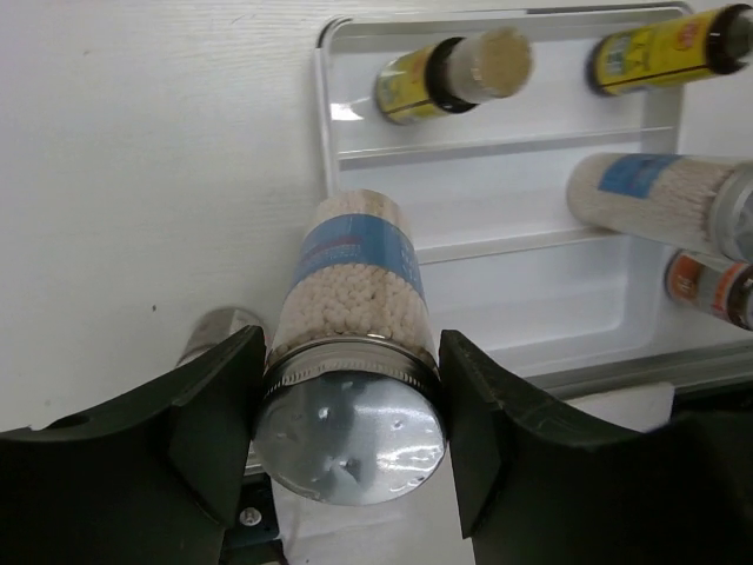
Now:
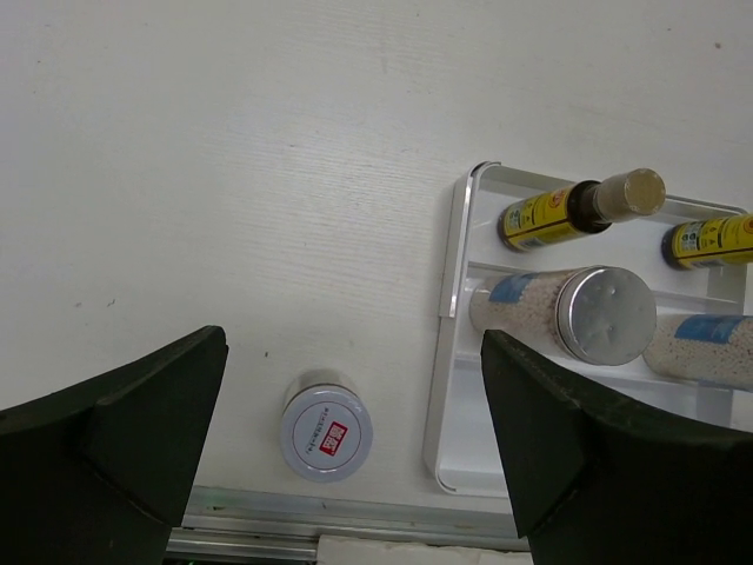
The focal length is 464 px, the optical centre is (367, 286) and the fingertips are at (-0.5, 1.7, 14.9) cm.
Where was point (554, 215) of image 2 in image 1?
[417, 94]
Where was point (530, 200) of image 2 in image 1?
[397, 65]
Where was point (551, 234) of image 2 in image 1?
[421, 114]
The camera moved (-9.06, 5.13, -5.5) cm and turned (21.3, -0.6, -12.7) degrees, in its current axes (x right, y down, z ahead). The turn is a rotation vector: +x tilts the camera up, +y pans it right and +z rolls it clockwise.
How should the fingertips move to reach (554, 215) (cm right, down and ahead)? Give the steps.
In image 1: (417, 94)
Lens distortion: small
With the camera's turn undone = (417, 94) rotated by (-21.3, 0.6, 12.7) degrees = (438, 290)
Parallax in x = 438 − 554 = -116 px
Pixels from centre = 438 − 367 = 71 px
Depth = (focal length × move right − pixels from centre × move ahead) / parallax = (464 × (-9.06) − 71 × (-5.5)) / (-116) = (-4203.84 − (-390.5)) / (-116) = -3813.34 / (-116) = 32.9 cm
Right of the camera = (x − centre x) × depth / focal length = (554 − 367) × 32.9 / 464 = 13.3 cm
Down from the camera = (y − centre y) × depth / focal length = (215 − 286) × 32.9 / 464 = -5.0 cm
From the fingertips = (right, down, depth) − fingertips = (13.3, -5.0, 32.9) − (-0.5, 1.7, 14.9) = (13.8, -6.7, 18.0) cm
Would closing now pinch that exact spot? no
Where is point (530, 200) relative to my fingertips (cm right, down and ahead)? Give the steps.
In image 1: (397, 65)
Lens distortion: small
With the camera's turn undone = (397, 65) rotated by (-21.3, 0.6, 12.7) degrees = (424, 262)
Parallax in x = 424 − 530 = -106 px
Pixels from centre = 424 − 367 = 57 px
Depth = (focal length × move right − pixels from centre × move ahead) / parallax = (464 × (-9.06) − 57 × (-5.5)) / (-106) = (-4203.84 − (-313.5)) / (-106) = -3890.34 / (-106) = 36.7 cm
Right of the camera = (x − centre x) × depth / focal length = (530 − 367) × 36.7 / 464 = 12.9 cm
Down from the camera = (y − centre y) × depth / focal length = (200 − 286) × 36.7 / 464 = -6.8 cm
From the fingertips = (right, down, depth) − fingertips = (12.9, -6.8, 36.7) − (-0.5, 1.7, 14.9) = (13.4, -8.5, 21.8) cm
Would closing now pinch that exact spot? no
